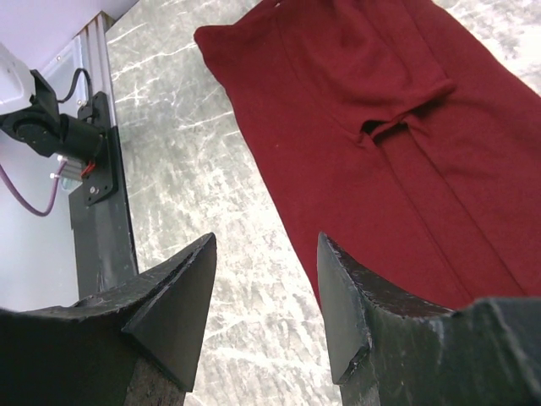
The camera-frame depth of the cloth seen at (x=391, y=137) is 31.6 cm.
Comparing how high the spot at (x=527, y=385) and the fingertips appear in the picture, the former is lower.
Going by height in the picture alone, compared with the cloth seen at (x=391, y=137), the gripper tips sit lower.
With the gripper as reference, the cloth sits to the right.
